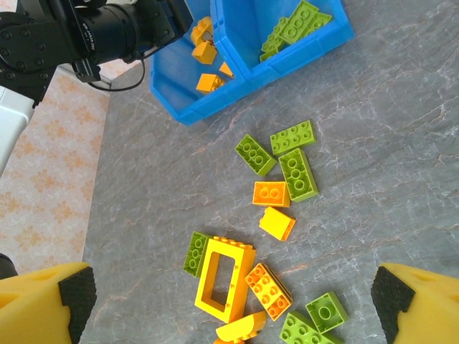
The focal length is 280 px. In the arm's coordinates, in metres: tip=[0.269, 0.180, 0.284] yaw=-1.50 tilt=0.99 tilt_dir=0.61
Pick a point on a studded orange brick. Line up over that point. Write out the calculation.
Studded orange brick: pixel (268, 289)
Going straight down, the gripper lands at: (391, 270)
Offset right in the picture ≈ -0.139 m
Offset up in the picture ≈ -0.021 m
Picture right, in the arm's axes = (cos(yaw), sin(yaw)) = (cos(-1.50), sin(-1.50)) = (0.071, -0.997)
Picture up, in the arm's axes = (-sin(yaw), cos(yaw)) = (0.997, 0.071)
Move = offset right × picture right + offset up × picture up = -0.139 × (0.071, -0.997) + (-0.021) × (0.997, 0.071) = (-0.031, 0.137) m
Goal = tip + move = (0.269, 0.180) + (-0.031, 0.137) = (0.238, 0.317) m
Length of the move = √((-0.031)² + 0.137²) = 0.140 m
Already lined up (within 0.02 m)? 0.140 ≥ 0.02, so no
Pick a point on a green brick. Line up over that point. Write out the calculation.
Green brick: pixel (194, 254)
Going straight down, the gripper lands at: (391, 270)
Offset right in the picture ≈ -0.268 m
Offset up in the picture ≈ 0.026 m
Picture right, in the arm's axes = (cos(yaw), sin(yaw)) = (cos(-1.50), sin(-1.50)) = (0.071, -0.997)
Picture up, in the arm's axes = (-sin(yaw), cos(yaw)) = (0.997, 0.071)
Move = offset right × picture right + offset up × picture up = -0.268 × (0.071, -0.997) + 0.026 × (0.997, 0.071) = (0.007, 0.269) m
Goal = tip + move = (0.269, 0.180) + (0.007, 0.269) = (0.276, 0.449) m
Length of the move = √(0.007² + 0.269²) = 0.269 m
Already lined up (within 0.02 m)? 0.269 ≥ 0.02, so no
